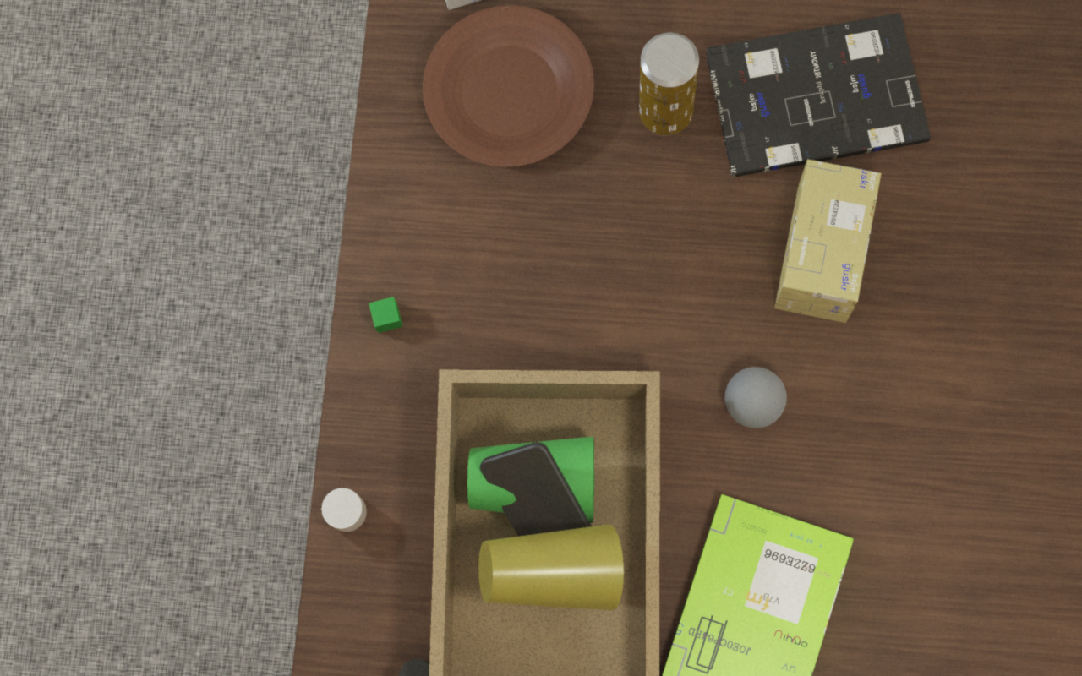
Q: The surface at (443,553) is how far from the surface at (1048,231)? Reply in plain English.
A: About 0.65 m.
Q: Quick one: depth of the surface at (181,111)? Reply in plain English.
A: Somewhere near 2.54 m.
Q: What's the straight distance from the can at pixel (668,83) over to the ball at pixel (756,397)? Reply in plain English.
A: That's roughly 0.30 m.
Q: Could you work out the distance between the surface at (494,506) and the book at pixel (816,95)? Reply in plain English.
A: Best guess: 0.51 m.
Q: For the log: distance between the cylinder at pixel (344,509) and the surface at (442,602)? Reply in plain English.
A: approx 0.14 m
